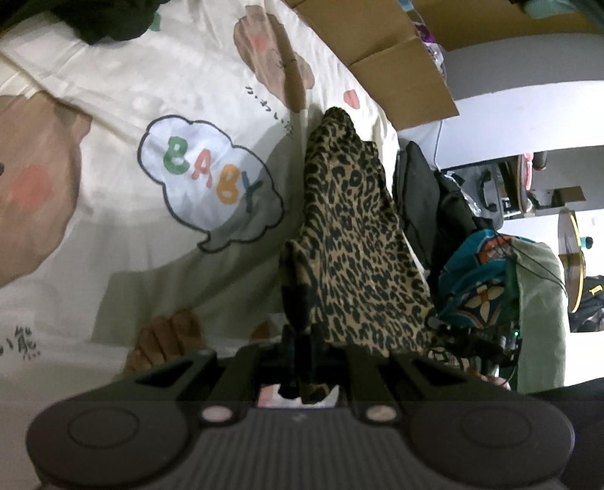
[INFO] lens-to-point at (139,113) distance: 209 millimetres
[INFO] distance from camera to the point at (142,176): 213 millimetres
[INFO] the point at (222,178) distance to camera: 281 millimetres
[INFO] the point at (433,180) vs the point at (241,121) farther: the point at (433,180)
